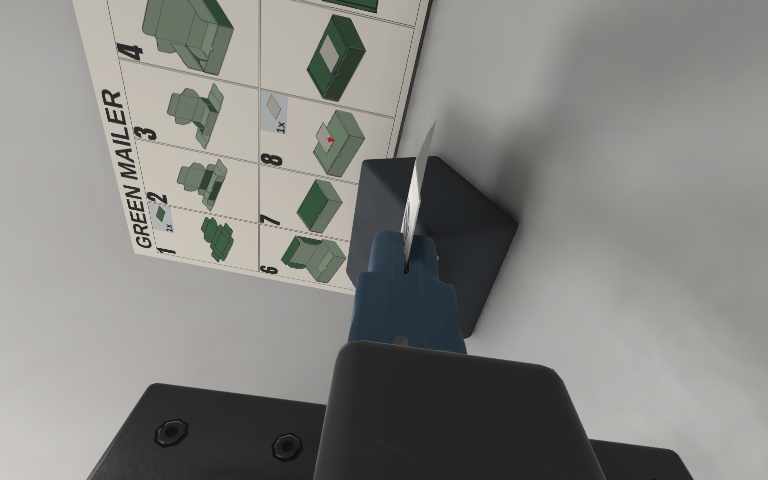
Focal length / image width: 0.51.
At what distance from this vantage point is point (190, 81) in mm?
385

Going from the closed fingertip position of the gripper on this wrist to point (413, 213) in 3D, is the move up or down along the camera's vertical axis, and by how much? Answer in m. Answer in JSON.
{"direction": "up", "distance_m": 0.018}

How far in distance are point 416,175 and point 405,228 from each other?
0.071ft

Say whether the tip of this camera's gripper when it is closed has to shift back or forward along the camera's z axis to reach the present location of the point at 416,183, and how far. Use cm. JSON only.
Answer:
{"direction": "back", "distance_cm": 2.2}

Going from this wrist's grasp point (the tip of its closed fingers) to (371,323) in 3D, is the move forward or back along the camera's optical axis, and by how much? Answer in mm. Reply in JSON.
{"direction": "back", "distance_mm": 54}

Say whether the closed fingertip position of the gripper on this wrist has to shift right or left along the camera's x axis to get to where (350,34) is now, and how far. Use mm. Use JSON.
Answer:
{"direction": "left", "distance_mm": 35}

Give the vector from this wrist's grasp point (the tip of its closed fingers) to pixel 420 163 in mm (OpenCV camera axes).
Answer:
(11, -44, 29)

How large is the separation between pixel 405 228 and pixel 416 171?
0.072 feet

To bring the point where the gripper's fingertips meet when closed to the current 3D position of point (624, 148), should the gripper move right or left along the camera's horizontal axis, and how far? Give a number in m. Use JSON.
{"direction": "right", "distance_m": 0.119}

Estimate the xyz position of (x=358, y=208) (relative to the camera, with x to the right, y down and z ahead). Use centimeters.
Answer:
(-2.1, -2.6, 34.0)

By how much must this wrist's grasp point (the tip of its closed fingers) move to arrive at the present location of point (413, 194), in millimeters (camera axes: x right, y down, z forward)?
(4, -25, -17)

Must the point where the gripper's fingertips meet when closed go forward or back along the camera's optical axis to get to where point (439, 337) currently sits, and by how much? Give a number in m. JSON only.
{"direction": "back", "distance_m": 0.055}

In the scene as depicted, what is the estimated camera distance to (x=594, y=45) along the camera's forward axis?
218mm

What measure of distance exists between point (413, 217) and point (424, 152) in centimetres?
7.6

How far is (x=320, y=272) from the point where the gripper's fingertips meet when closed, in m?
0.377

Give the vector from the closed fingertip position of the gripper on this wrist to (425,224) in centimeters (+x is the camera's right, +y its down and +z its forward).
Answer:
(2.0, -1.9, 10.0)

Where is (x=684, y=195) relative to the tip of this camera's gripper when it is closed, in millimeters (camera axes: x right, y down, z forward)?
(134, -30, 31)

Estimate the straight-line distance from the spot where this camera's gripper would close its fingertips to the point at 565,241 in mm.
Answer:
142

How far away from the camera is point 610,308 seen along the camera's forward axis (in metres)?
0.230

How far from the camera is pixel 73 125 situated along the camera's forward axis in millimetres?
462
